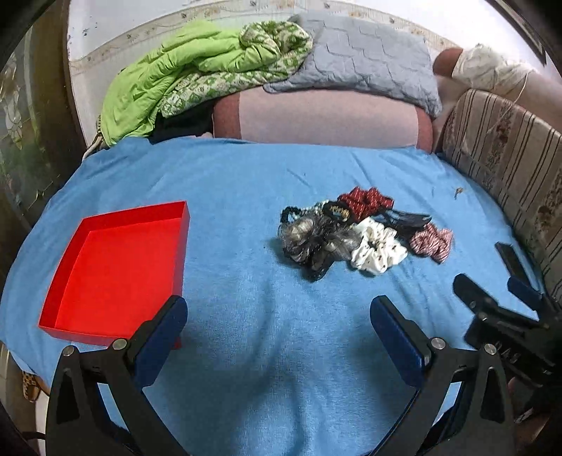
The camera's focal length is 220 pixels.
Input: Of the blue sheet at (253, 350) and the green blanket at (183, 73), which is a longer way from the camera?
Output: the green blanket
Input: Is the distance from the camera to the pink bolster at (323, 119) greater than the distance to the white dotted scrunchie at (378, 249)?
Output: yep
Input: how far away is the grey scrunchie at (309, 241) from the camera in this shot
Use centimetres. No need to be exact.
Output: around 27 centimetres
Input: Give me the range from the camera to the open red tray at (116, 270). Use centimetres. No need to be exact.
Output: around 26 centimetres
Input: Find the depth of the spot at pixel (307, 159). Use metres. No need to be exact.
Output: around 0.53 metres
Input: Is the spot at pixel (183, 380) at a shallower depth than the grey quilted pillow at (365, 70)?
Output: yep
